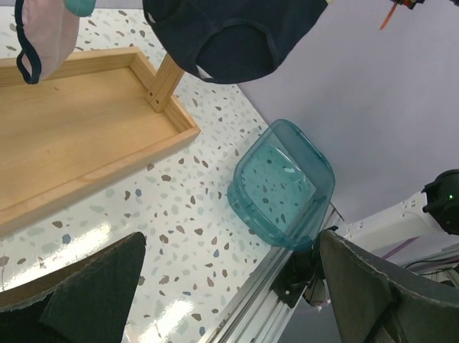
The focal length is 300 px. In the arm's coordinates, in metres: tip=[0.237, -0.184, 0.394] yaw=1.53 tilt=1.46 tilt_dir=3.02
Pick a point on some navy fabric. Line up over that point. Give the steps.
Navy fabric: pixel (252, 45)
Spot straight below the gripper: (78, 328)
Error right in the picture ≈ 0.067 m
Error up in the picture ≈ 0.323 m
Picture right, in the arm's axes = (cos(yaw), sin(yaw)) = (cos(1.53), sin(1.53)) = (0.041, 0.999)
Picture up, in the arm's axes = (-sin(yaw), cos(yaw)) = (-0.999, 0.041)
Move = error right × picture right + error up × picture up = 0.067 × (0.041, 0.999) + 0.323 × (-0.999, 0.041) = (-0.320, 0.080) m
New position = tip + move = (0.237, -0.184) + (-0.320, 0.080) = (-0.083, -0.104) m
Length of the move = √((-0.320)² + 0.080²) = 0.330 m
Lined up to begin with (within 0.02 m)? 0.330 ≥ 0.02, so no
